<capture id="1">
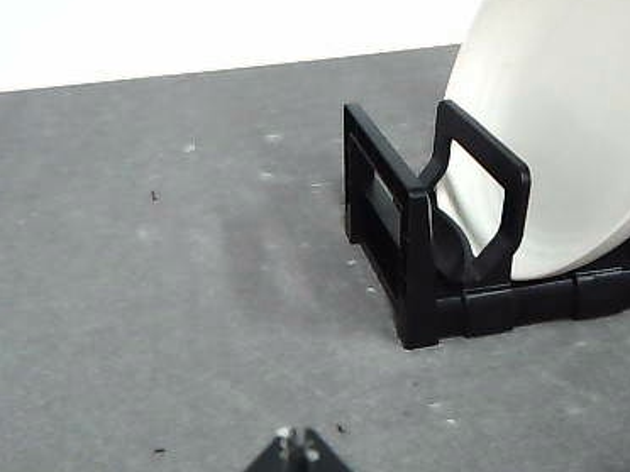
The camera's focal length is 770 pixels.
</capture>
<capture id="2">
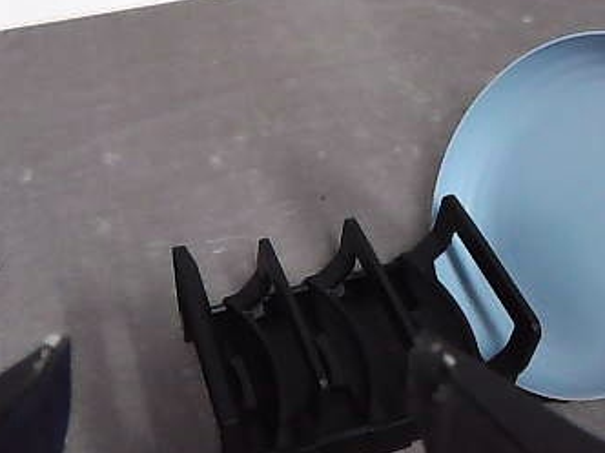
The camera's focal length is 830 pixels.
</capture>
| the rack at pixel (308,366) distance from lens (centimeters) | 43.5 |
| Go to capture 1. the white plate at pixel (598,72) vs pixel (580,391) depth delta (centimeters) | 6.4 |
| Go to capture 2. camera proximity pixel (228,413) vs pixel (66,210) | pixel (228,413) |
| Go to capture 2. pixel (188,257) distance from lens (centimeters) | 47.7 |
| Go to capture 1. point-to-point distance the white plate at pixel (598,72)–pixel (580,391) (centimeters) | 16.1 |
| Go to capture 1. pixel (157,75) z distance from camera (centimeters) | 78.1 |
